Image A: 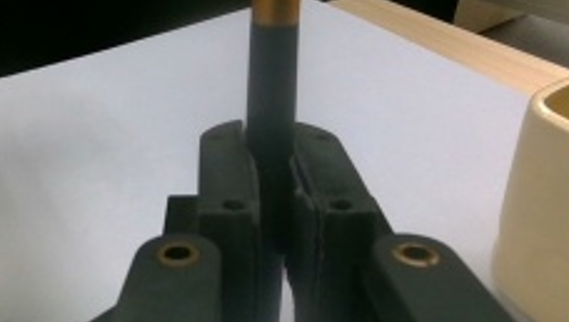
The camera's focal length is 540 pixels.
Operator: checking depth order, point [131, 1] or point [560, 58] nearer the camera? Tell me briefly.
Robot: Point [131, 1].
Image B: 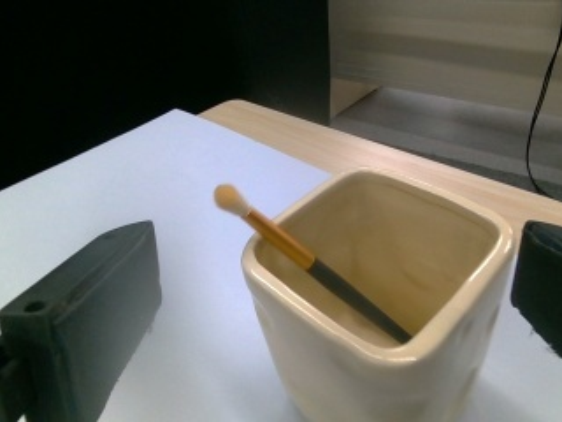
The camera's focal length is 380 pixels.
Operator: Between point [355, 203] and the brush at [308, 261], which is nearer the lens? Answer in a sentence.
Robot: The nearer one is the brush at [308, 261].
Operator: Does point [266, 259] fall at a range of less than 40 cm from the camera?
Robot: yes
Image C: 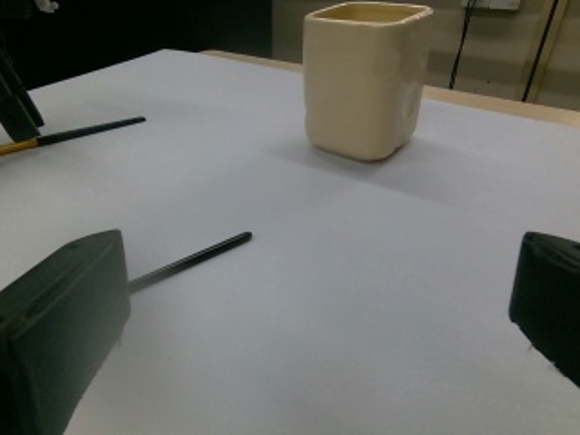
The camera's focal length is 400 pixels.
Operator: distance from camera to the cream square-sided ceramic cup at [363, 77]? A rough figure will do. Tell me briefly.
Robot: Roughly 29 cm.
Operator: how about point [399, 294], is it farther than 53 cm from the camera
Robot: no
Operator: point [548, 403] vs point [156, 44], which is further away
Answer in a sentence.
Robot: Point [156, 44] is the more distant one.
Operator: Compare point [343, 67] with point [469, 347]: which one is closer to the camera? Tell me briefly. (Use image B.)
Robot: Point [469, 347], by the look of it.
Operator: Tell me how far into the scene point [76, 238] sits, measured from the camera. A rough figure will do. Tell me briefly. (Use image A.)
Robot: About 33 cm from the camera.
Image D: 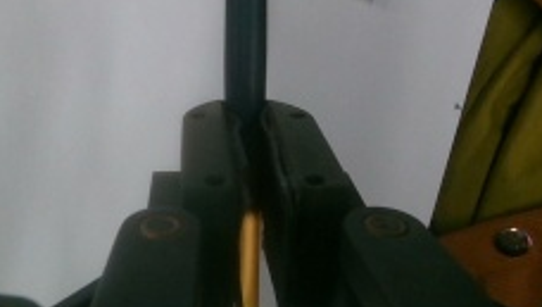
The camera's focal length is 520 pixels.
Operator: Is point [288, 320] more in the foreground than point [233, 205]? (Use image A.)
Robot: no
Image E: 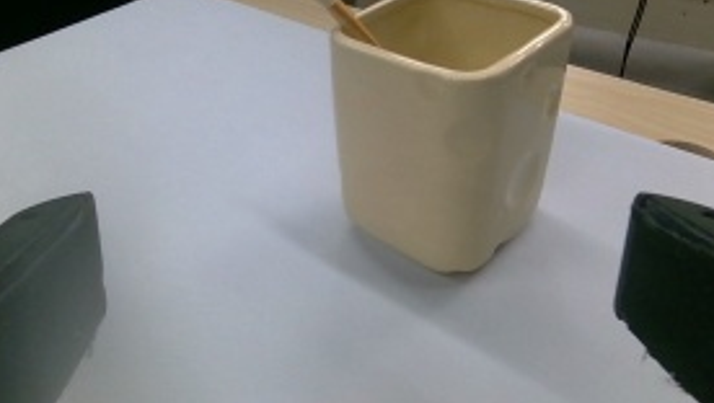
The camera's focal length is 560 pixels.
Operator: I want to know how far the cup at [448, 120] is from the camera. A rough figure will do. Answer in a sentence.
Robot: It's 21 cm away.
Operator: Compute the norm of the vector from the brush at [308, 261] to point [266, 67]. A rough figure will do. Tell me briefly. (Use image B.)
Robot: Around 101 cm.
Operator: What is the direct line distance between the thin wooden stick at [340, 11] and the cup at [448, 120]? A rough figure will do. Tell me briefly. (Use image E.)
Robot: Looks like 7 cm.
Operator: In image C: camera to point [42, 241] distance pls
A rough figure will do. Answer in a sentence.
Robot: It's about 26 cm away.
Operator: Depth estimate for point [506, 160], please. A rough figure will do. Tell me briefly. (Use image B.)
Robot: Around 138 cm.
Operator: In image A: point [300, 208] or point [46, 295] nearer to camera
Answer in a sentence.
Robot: That would be point [300, 208].
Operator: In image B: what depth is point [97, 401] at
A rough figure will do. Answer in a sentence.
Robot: I'd estimate 7 cm.
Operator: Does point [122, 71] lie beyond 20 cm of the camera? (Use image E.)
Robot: yes
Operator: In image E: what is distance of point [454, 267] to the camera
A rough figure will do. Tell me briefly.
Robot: 26 cm.
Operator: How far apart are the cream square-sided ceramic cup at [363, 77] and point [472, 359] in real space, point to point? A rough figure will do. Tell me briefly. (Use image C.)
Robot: Close to 20 cm.
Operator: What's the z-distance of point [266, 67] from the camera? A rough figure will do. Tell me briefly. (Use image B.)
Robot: About 108 cm.
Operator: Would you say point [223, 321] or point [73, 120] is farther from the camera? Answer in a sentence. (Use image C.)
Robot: Point [73, 120] is further away.
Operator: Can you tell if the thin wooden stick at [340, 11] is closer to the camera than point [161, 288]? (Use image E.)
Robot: yes
